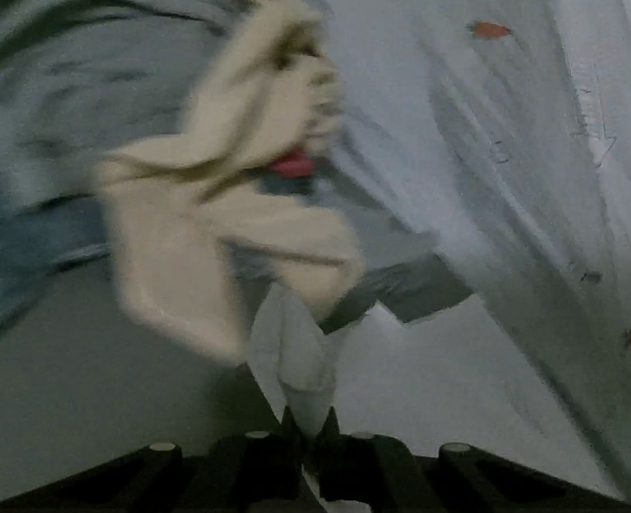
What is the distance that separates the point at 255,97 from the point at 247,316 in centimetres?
18.6

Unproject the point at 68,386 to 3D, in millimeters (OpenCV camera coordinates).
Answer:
(-152, 76, 225)

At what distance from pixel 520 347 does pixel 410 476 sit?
540 mm

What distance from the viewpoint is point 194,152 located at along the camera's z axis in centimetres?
31.5

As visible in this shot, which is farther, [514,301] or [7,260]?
[514,301]

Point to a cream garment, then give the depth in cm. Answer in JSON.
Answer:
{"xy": [223, 193], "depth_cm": 36.4}

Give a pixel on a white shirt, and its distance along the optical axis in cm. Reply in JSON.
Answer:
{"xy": [514, 135], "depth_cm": 48.2}

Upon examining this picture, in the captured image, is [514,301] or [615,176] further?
[514,301]

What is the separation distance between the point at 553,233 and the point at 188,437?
1.513 feet

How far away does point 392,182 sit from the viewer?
1.983 ft

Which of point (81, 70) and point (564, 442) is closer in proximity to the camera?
point (81, 70)

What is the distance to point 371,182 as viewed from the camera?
614 mm

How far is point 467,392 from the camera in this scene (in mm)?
411

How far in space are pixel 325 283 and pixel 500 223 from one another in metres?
0.29

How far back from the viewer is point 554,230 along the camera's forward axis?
0.47 meters

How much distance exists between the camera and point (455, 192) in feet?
1.83

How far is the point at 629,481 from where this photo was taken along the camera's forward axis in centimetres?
44.2

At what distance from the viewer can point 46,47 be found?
0.976ft

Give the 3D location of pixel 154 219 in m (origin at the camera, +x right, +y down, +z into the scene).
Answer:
(-0.129, -0.032, 0.332)
